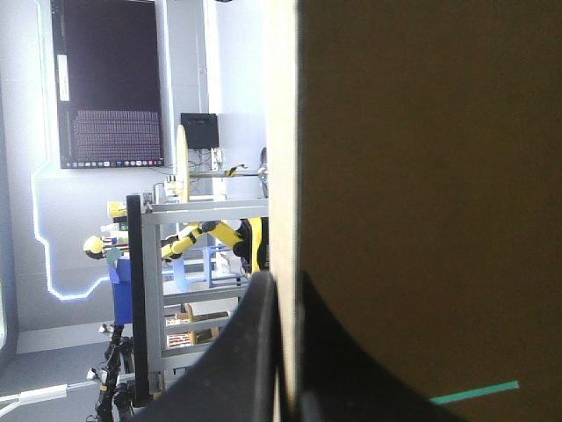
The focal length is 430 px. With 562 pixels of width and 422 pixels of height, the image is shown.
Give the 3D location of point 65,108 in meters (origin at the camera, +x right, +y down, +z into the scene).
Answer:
(-2.089, -0.797, 4.316)

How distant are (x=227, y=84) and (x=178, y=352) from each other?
10.527ft

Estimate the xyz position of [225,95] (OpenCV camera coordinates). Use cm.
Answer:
(-54.6, -98.2, 453.4)

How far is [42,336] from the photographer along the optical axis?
446.3 cm

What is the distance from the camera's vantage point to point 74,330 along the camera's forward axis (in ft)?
14.910

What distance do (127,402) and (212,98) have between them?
3.518 meters

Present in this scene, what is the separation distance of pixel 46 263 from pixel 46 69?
191.3cm

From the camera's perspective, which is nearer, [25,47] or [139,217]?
[139,217]

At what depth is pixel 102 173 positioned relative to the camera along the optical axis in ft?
14.758

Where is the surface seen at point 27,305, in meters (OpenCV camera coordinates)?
(-2.508, 1.166, 4.407)

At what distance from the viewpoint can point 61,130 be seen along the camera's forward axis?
4.319 metres

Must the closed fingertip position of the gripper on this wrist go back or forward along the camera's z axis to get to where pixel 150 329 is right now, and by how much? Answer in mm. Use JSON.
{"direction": "forward", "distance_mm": 1554}

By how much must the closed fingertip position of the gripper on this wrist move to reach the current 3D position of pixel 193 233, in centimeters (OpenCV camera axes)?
(-68.4, 32.6, 340.9)

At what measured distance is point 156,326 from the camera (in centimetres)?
168.0

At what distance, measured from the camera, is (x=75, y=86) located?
14.208ft

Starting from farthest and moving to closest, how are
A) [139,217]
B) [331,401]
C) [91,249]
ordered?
[91,249] > [139,217] > [331,401]

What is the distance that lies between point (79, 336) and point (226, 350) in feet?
16.841

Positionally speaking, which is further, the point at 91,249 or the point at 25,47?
the point at 25,47

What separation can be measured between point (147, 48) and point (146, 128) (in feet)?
2.688

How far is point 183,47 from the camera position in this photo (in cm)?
461.4

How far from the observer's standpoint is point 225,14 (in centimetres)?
448.5

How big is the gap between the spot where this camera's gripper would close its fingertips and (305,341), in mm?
39

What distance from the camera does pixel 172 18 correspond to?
179.78 inches

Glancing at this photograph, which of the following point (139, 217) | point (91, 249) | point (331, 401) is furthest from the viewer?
point (91, 249)

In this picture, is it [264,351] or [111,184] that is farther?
[111,184]

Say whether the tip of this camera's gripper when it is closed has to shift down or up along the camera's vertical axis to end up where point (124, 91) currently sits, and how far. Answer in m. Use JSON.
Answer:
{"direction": "up", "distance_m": 1.028}

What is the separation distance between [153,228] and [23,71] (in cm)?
353.0
